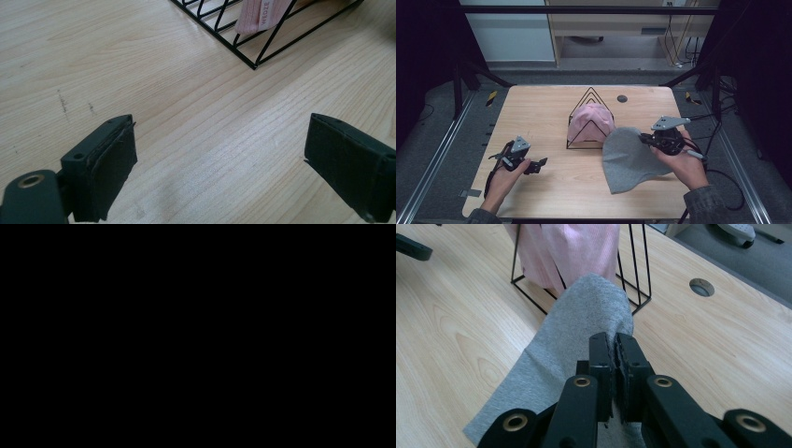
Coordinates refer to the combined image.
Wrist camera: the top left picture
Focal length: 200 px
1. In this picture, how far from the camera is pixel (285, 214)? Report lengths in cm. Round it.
13 cm
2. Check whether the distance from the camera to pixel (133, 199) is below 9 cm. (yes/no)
no
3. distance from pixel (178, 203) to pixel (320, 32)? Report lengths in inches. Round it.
9 in
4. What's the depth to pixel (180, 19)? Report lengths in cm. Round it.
24 cm
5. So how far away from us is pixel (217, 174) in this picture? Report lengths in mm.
148 mm
